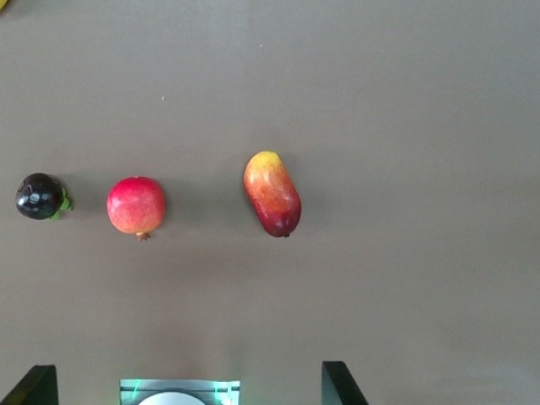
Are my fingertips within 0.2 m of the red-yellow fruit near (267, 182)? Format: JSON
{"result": false}
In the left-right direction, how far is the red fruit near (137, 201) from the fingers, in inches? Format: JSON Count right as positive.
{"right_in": -3.9}
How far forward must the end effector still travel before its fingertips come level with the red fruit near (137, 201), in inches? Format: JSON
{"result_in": 16.5}
